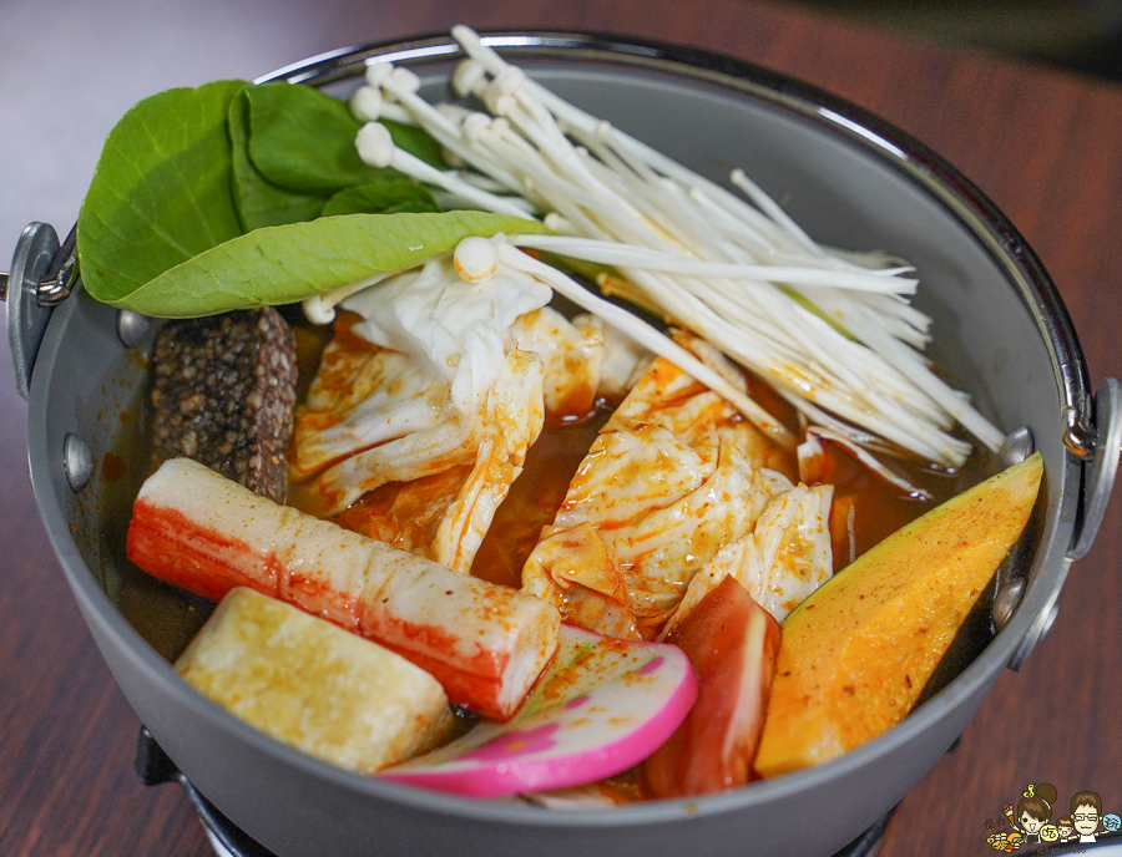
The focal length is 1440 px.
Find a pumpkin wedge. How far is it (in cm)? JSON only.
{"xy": [888, 623], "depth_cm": 24.3}
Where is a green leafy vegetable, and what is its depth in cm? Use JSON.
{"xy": [307, 260], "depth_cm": 27.1}
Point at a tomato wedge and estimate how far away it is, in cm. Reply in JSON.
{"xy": [721, 695], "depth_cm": 23.0}
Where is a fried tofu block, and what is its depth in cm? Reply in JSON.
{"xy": [313, 683], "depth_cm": 21.7}
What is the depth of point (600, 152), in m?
0.321
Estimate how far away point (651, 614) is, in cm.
26.9
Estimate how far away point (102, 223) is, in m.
0.264
